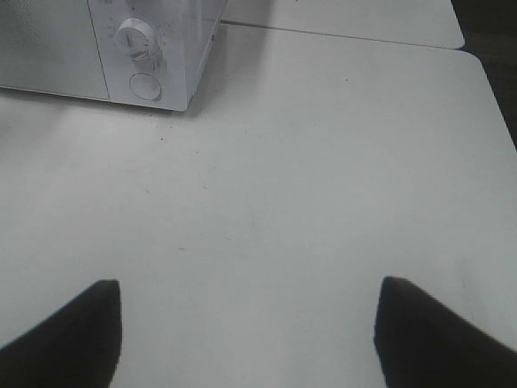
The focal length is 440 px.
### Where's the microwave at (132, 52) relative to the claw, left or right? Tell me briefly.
Going by the photo, left.

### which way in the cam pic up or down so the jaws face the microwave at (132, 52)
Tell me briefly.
Go up to aim at the microwave at (132, 52).

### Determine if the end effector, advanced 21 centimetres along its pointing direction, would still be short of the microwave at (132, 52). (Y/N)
Y

